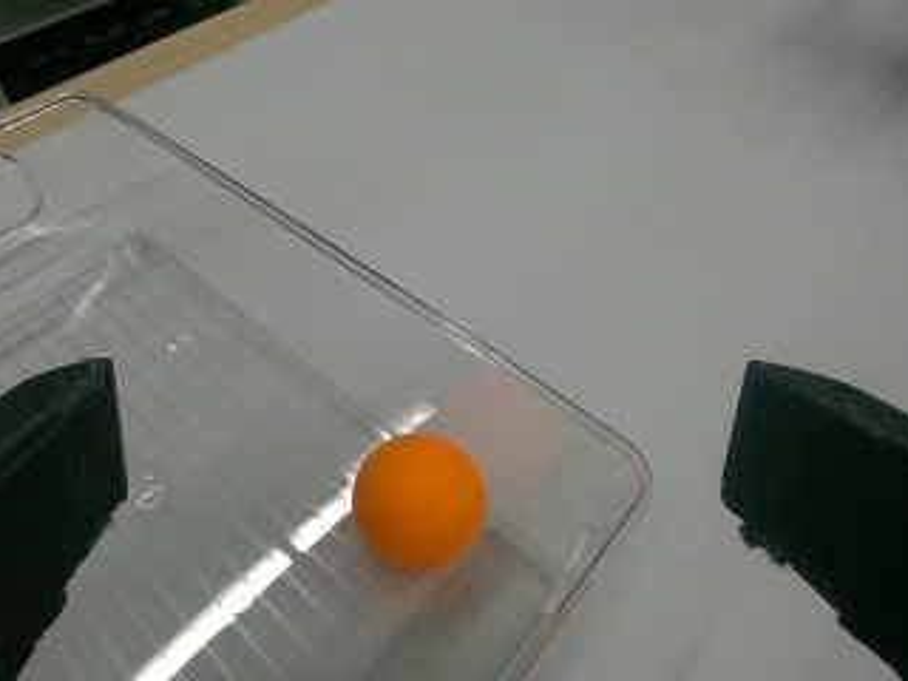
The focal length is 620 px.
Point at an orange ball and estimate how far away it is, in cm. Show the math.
Pixel: (421, 486)
Opposite edges: (353, 502), (486, 502)
Apparent size = 486 − 353 = 133 px
Actual size ≈ 3.9 cm
Distance from the camera = focal length × actual size / apparent size = 620 × 3.9 / 133 = 18.2 cm
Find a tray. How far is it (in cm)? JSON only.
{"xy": [58, 248], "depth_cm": 31.2}
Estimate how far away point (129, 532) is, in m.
0.21
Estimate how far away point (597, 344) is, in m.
0.26
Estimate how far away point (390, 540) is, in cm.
17.6
